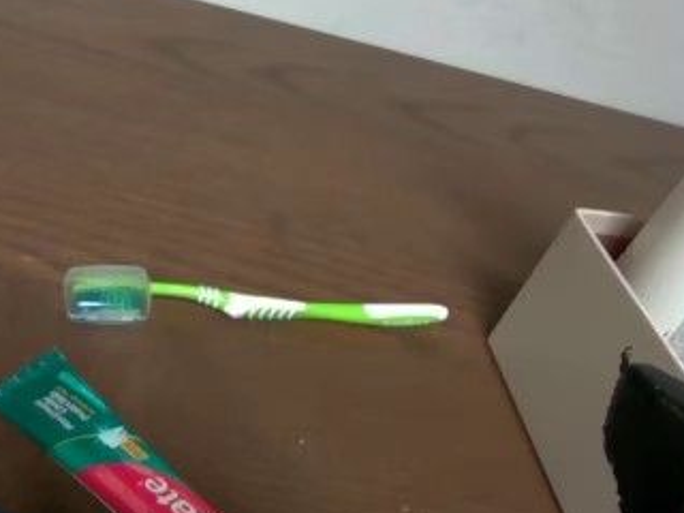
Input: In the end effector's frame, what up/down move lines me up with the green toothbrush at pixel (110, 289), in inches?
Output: Down: 4.5 inches.
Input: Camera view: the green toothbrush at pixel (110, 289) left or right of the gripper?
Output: Left.
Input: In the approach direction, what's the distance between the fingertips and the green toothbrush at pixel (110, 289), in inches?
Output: 7.1 inches.
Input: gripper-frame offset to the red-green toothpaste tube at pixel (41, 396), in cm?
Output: Left: 8.3 centimetres / down: 12.0 centimetres / forward: 12.2 centimetres.
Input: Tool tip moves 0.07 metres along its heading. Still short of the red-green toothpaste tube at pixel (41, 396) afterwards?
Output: Yep.
